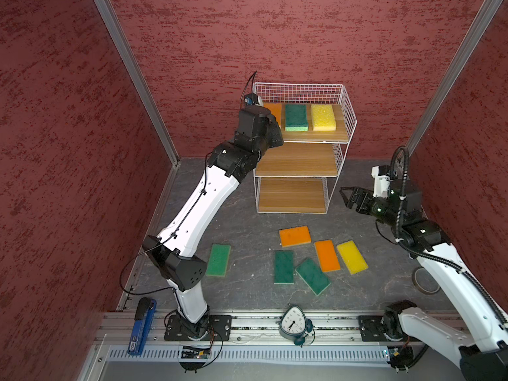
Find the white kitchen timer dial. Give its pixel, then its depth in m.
(293, 325), 0.729 m
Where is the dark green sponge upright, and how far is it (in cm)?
(283, 258), 89.0 cm
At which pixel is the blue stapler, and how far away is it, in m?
(143, 325), 0.737 m
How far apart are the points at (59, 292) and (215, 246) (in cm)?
44.5
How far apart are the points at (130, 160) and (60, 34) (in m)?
0.420
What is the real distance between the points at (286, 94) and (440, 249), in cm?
70.4
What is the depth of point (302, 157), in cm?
88.3
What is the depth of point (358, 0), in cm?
72.9
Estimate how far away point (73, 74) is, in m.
0.655
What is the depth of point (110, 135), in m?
0.802
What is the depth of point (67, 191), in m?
0.636
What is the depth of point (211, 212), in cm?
48.6
